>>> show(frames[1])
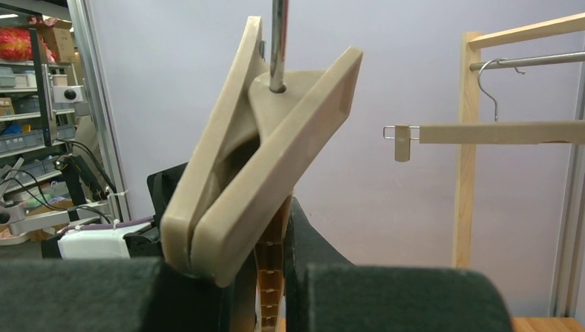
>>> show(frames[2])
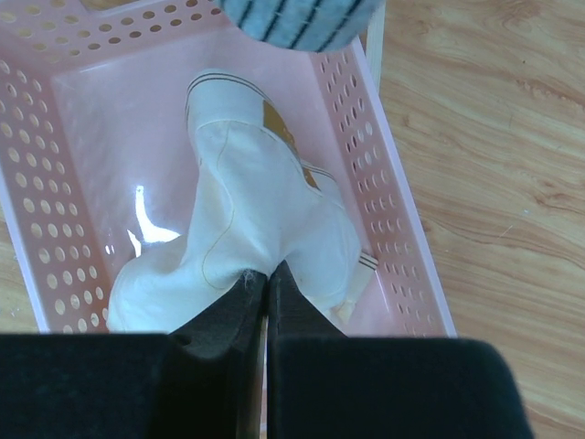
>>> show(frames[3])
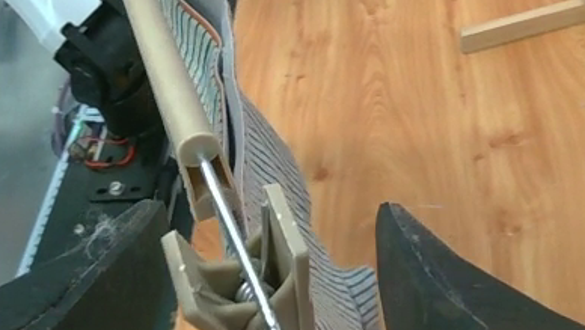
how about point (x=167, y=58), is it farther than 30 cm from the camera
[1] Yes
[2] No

2

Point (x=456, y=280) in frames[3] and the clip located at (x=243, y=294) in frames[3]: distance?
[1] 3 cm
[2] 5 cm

2

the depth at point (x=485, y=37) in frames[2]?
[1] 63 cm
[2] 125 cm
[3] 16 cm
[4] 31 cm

4

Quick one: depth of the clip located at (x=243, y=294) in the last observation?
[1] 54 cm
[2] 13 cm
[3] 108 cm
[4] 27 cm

2

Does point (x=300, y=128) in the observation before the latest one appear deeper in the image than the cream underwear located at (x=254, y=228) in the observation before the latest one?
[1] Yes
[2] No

1

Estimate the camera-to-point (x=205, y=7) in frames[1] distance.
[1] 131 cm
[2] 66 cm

2

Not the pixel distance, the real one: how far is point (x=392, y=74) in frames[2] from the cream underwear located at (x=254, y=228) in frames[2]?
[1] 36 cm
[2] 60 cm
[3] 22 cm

3

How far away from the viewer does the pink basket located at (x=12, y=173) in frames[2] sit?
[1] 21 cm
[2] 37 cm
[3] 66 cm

1

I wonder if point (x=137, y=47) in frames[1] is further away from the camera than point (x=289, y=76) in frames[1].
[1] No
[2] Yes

2

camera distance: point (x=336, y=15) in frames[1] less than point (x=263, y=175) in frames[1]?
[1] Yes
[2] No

2

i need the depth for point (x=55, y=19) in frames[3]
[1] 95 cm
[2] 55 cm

2

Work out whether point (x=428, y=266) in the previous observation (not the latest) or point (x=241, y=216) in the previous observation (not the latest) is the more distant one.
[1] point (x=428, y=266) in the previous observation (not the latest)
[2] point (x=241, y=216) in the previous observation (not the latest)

1

